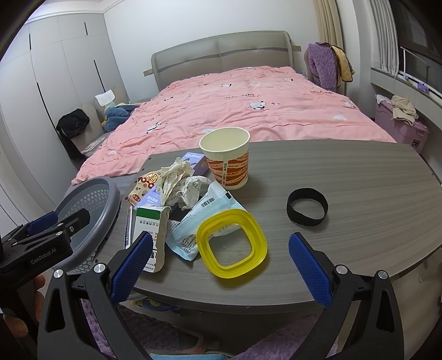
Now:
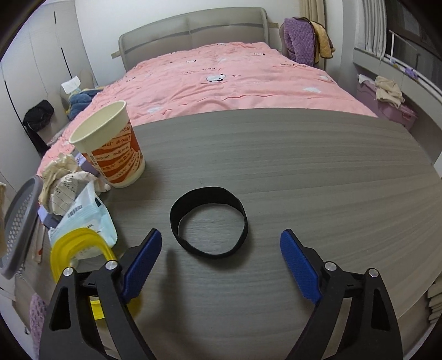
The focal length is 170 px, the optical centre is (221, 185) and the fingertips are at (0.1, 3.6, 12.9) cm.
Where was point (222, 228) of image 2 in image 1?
[312, 211]
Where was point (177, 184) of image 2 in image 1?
[276, 188]
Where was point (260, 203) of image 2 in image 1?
[328, 198]
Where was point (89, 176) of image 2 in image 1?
[208, 180]
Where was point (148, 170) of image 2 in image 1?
[250, 179]
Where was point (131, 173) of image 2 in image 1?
[243, 179]
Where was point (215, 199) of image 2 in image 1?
[305, 196]
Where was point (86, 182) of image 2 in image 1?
[207, 184]
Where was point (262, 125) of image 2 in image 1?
[317, 153]
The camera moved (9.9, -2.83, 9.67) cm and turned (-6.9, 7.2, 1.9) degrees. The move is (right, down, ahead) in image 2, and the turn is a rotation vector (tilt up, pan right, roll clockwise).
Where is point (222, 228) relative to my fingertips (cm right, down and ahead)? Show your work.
Match in image 1: (312, 211)
Lens distortion: too large to triangulate
Depth ≈ 13.2 cm
Right of the camera = (x - centre x) · depth / focal length = (222 - 221) · 13.2 / 170 = 0.1 cm
Down from the camera = (y - centre y) · depth / focal length = (228 - 185) · 13.2 / 170 = 3.3 cm
From the fingertips = (right, down, depth) - fingertips = (0.1, 3.3, 13.2) - (0.1, 3.6, 12.9) = (0.0, -0.3, 0.3) cm
Between the fingers? yes
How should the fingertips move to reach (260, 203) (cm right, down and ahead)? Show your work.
Match in image 1: (328, 198)
Lens distortion: too large to triangulate
Depth ≈ 14.2 cm
Right of the camera ≈ 3.4 cm
Down from the camera ≈ 1.6 cm
From the fingertips = (right, down, depth) - fingertips = (3.4, 1.6, 14.2) - (0.1, 3.6, 12.9) = (3.3, -2.0, 1.3) cm
Between the fingers? no
